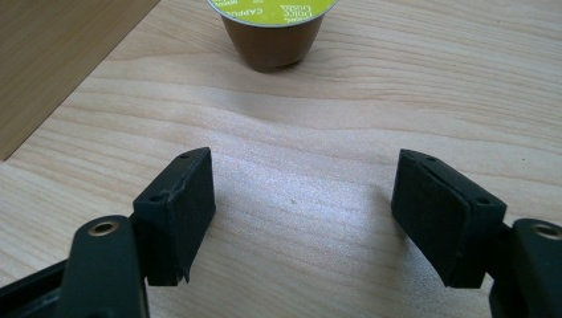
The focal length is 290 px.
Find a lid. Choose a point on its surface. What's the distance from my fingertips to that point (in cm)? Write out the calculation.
Where the fingertips would meet: at (303, 175), depth ≈ 11.2 cm
Lid: at (269, 13), depth ≈ 10.2 cm
Forward = object depth - fingertip depth = 10.2 - 11.2 = -1.0 cm
Right of the fingertips ≈ -1.3 cm
Down from the fingertips ≈ -5.8 cm
Straight-line distance = √(forward² + right² + down²) = √((-1.0)² + (-1.3)² + (-5.8)²) = 6.0 cm
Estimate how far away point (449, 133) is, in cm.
12.1
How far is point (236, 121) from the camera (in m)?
0.124
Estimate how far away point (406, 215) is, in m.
0.085
